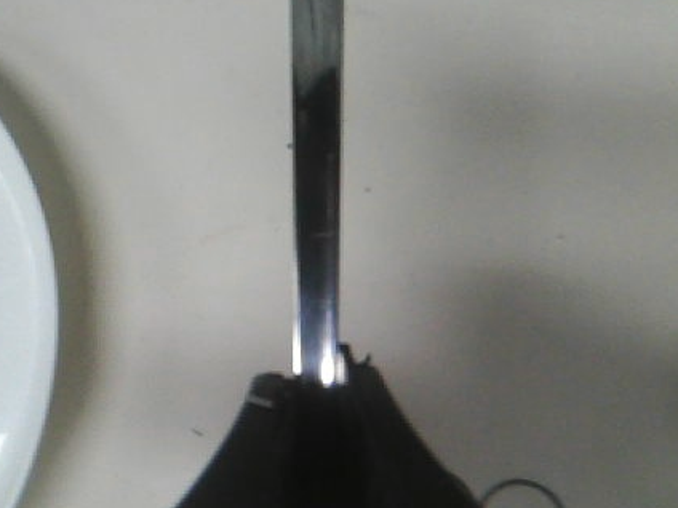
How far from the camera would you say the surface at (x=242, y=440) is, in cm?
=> About 9.3 cm.
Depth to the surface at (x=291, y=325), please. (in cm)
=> About 20.7 cm.
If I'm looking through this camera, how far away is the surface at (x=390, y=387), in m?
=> About 0.205 m.
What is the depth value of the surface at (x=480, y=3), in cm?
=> About 21.3 cm.
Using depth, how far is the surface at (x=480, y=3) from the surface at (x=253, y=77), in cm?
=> About 6.5 cm.
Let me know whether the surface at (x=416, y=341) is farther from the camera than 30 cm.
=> No.
